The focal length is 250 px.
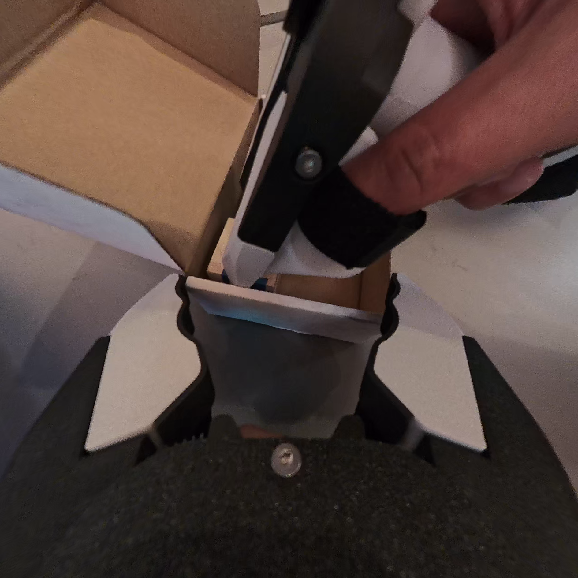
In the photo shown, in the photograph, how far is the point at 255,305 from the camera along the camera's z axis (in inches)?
4.99

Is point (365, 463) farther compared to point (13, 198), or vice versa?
point (13, 198)

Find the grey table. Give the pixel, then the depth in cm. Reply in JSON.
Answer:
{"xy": [505, 281], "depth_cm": 19.9}

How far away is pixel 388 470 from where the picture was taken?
0.155 ft

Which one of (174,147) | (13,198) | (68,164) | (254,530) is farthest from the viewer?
(174,147)

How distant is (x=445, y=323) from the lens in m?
0.088

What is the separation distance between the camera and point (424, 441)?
2.27 inches

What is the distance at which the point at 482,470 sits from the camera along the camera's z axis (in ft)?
0.166

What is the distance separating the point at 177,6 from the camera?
0.142 m

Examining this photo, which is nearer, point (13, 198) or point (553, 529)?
point (553, 529)

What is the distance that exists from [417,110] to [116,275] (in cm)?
19.4

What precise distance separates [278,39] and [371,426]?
44.8 cm

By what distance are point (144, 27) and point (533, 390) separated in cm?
34.2

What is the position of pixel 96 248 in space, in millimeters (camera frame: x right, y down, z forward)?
(-140, -29, 181)

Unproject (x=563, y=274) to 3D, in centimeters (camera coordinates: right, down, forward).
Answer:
(23.1, -1.2, 20.6)

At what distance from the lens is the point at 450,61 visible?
0.063m

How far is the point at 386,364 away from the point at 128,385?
0.240 feet

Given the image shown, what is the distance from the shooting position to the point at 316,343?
166mm
